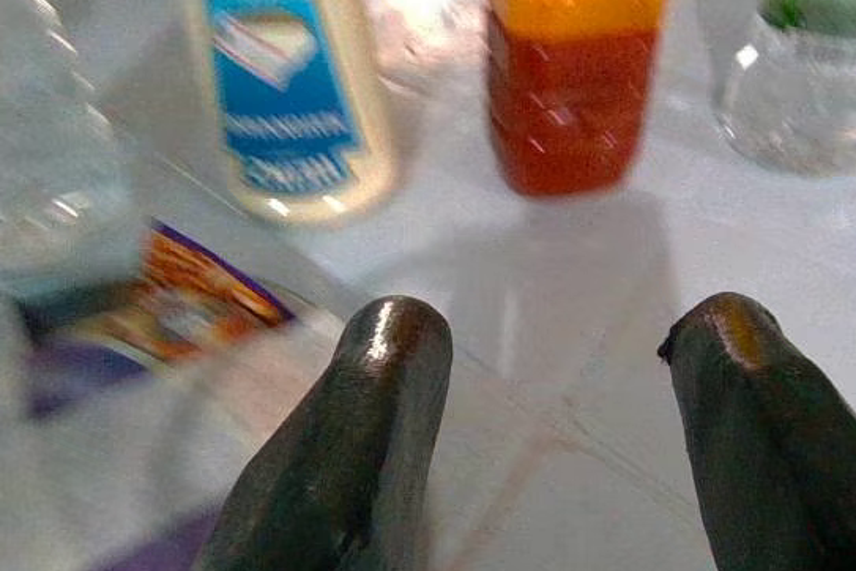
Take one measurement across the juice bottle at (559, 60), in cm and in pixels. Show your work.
True size ~ 5.7 cm
Endpoints: (486, 60), (655, 60)
Apparent size = 655 - 486 = 169 px
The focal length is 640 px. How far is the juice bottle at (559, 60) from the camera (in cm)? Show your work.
Distance from the camera = focal length * true size / apparent size = 640 * 5.7 / 169 = 21.6 cm
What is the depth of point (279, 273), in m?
0.202
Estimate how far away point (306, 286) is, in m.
0.199
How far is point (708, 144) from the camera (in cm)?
25.5
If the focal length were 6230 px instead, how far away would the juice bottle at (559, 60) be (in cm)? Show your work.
Distance from the camera = focal length * true size / apparent size = 6230 * 5.7 / 169 = 210.1 cm
